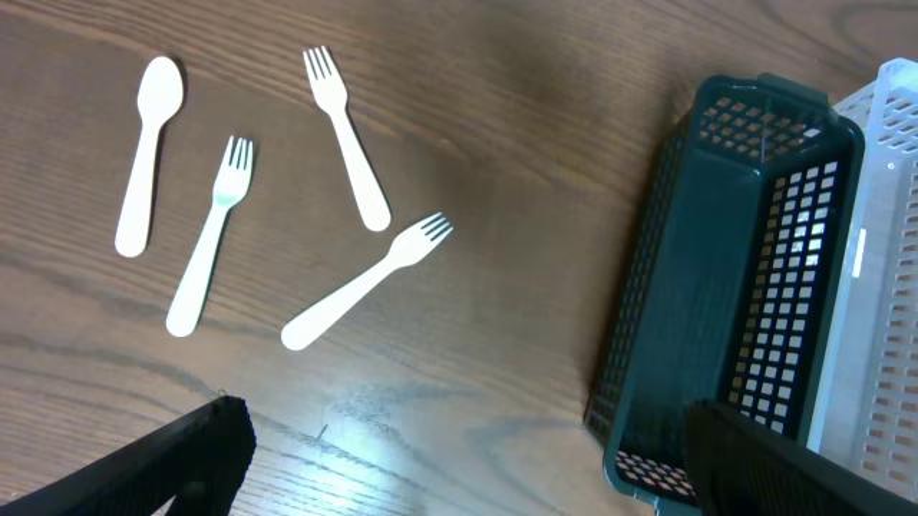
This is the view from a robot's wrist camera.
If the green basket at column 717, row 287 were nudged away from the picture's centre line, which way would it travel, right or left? right
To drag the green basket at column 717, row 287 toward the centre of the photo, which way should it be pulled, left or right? left
